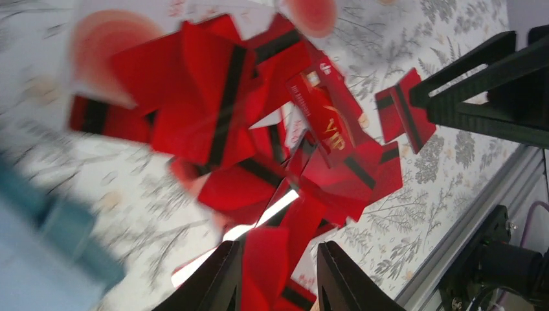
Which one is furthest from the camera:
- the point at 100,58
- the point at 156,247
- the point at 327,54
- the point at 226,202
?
the point at 327,54

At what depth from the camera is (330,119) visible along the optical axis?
0.799 feet

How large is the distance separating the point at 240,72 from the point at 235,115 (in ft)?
0.098

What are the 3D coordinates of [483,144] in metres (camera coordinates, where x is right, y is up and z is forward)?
(0.314, 0.016, 0.418)

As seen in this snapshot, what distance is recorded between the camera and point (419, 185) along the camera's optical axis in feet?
1.088

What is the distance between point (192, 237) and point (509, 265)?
0.409m

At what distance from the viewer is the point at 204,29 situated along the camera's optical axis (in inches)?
7.24

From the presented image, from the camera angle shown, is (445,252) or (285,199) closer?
(285,199)

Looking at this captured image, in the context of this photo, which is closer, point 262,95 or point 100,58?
point 100,58

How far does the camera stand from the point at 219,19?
189mm

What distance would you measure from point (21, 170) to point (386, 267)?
12.69 inches

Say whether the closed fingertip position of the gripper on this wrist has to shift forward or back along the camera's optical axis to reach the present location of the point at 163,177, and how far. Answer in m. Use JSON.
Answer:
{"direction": "forward", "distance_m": 0.081}

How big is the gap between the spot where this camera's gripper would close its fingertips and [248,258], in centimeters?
12.2

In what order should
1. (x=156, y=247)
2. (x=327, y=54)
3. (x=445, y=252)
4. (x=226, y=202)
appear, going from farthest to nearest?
(x=445, y=252)
(x=327, y=54)
(x=226, y=202)
(x=156, y=247)

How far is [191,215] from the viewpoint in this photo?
7.38 inches

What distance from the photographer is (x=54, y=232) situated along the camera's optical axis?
0.136 m

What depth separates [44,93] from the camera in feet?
0.470

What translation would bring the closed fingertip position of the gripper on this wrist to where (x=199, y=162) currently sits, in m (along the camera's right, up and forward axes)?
(-0.052, 0.029, 0.090)

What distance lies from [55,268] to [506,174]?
0.601 metres

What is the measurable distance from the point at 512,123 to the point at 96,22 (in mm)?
239

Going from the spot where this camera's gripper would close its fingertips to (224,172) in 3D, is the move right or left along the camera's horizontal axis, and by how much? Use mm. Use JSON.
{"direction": "left", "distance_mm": 37}

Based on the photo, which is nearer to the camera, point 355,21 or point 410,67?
point 355,21

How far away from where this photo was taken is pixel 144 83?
16.7cm

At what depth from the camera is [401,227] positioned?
316 mm

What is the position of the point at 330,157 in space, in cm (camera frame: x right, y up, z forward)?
(4.8, -0.3, 24.6)

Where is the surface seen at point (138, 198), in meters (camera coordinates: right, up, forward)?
(-0.084, -0.027, 0.170)

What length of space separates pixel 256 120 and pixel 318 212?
0.097m
